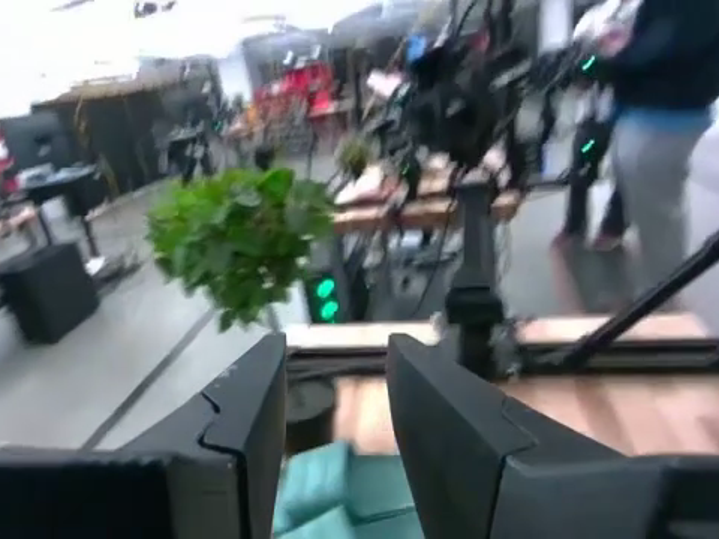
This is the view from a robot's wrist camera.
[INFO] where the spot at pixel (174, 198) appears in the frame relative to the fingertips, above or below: above
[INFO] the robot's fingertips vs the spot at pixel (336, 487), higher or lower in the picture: higher
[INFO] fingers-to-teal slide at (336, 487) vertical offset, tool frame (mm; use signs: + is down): 323
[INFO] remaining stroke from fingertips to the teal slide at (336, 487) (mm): 298
